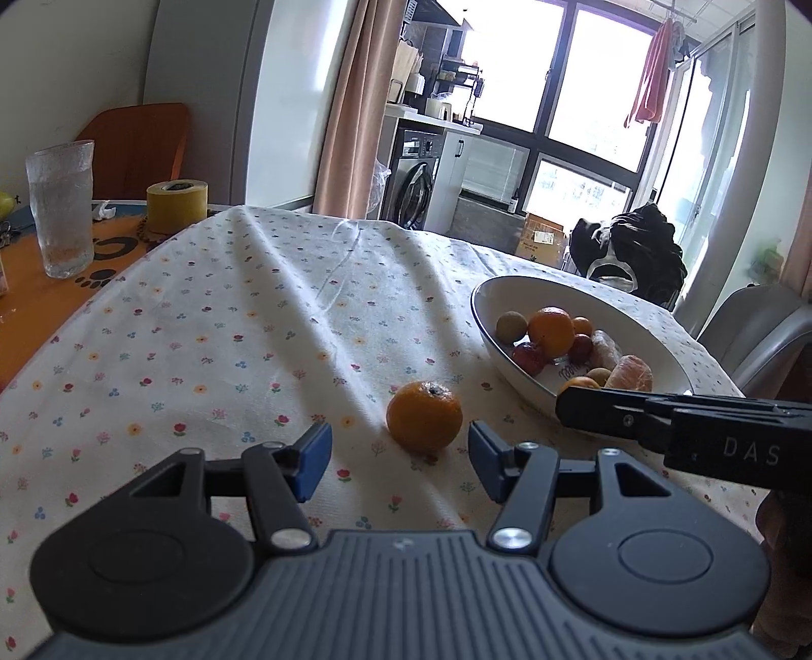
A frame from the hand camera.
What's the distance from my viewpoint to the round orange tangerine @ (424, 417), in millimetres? 185 millimetres
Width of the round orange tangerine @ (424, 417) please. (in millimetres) 38 millimetres
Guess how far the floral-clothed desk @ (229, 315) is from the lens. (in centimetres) 25.9 centimetres
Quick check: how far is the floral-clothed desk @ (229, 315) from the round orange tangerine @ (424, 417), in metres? 0.167 metres
